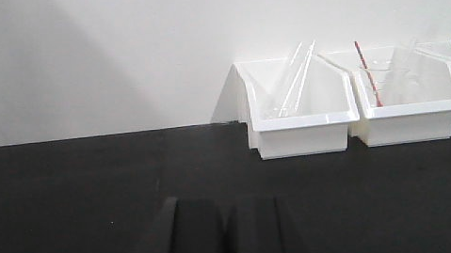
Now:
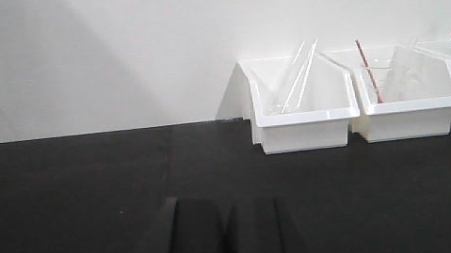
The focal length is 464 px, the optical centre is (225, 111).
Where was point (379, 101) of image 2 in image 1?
[379, 104]
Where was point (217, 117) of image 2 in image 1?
[212, 120]
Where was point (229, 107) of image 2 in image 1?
[224, 110]
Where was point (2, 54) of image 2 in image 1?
out of view
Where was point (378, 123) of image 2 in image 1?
[378, 127]
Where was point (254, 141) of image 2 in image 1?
[251, 146]
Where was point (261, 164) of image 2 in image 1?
[257, 169]
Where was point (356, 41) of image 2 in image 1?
[355, 43]
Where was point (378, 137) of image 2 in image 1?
[378, 142]
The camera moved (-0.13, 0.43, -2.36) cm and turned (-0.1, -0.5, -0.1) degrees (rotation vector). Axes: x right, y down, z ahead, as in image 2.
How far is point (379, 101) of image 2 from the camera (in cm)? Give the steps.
Same point in image 1: (379, 104)
Lens distortion: small
With the camera's turn undone = (379, 104) rotated by (0.1, 0.5, 0.1) degrees = (384, 103)
Parallax in x = 384 - 379 = 5 px, too small to triangulate
Depth ≈ 81.8 cm
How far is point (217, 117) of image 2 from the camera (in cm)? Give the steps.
Same point in image 1: (212, 120)
Lens distortion: small
With the camera's turn undone = (212, 120) rotated by (0.1, 0.5, 0.1) degrees = (216, 119)
Parallax in y = 119 - 117 = 2 px, too small to triangulate
Depth ≈ 90.9 cm
